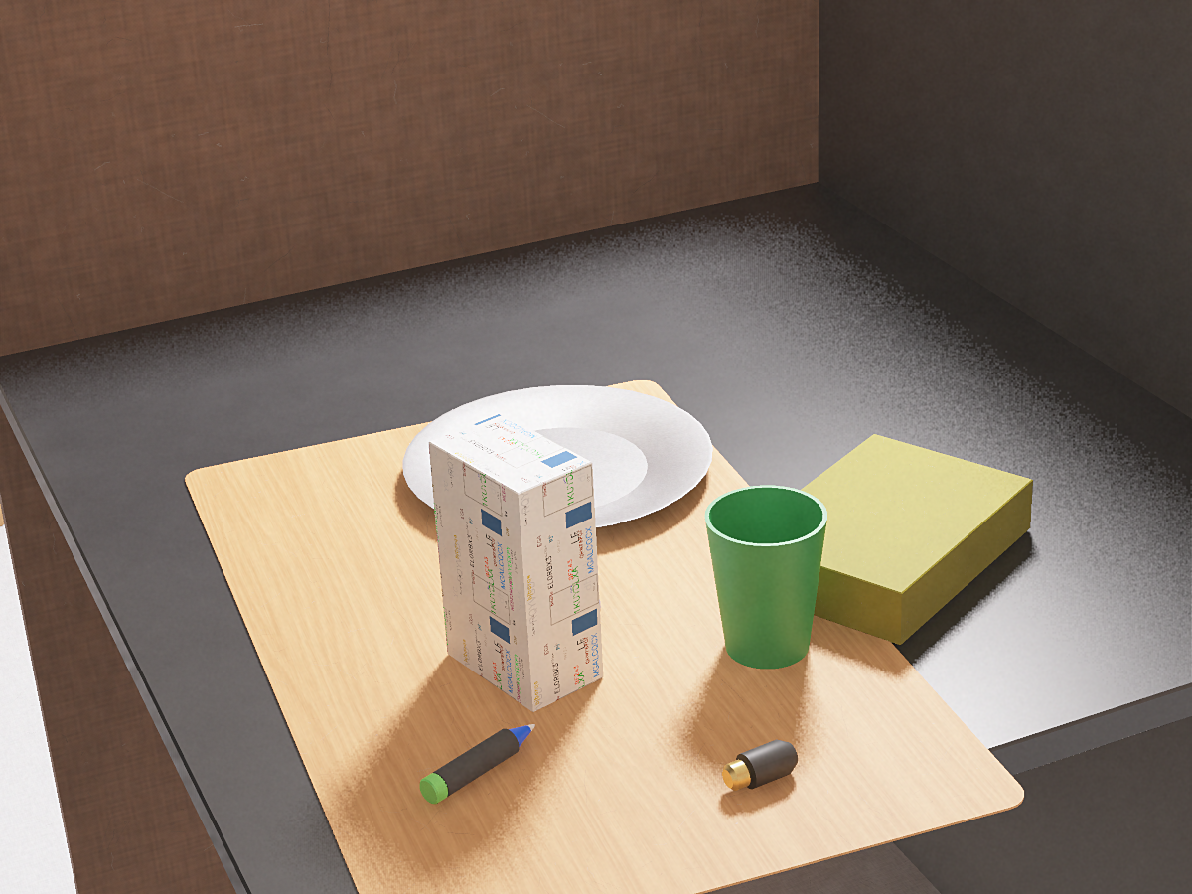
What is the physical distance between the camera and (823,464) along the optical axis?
1775mm

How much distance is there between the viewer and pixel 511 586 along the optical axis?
144.8cm

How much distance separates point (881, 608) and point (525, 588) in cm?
26.2

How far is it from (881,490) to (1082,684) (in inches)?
9.16

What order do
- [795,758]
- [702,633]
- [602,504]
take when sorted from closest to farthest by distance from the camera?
1. [795,758]
2. [702,633]
3. [602,504]

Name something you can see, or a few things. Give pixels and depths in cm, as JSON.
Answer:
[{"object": "marker", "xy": [473, 763], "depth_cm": 140.8}, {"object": "box", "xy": [909, 532], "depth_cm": 158.5}]

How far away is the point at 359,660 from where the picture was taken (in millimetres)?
1548

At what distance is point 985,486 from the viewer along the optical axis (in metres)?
1.640

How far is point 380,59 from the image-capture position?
6.766ft

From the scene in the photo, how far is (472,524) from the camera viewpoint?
4.794ft

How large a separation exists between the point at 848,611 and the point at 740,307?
0.559 meters

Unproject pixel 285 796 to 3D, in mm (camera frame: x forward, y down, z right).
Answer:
(1415, 224, -199)

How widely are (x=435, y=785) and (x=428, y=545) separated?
32.8 centimetres

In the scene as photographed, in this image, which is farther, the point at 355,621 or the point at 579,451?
the point at 579,451

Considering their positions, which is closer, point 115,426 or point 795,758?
point 795,758

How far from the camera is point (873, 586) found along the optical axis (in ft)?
5.009

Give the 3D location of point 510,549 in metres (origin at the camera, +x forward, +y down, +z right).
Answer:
(1.433, 0.067, -0.056)

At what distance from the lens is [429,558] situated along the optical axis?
166.7 centimetres
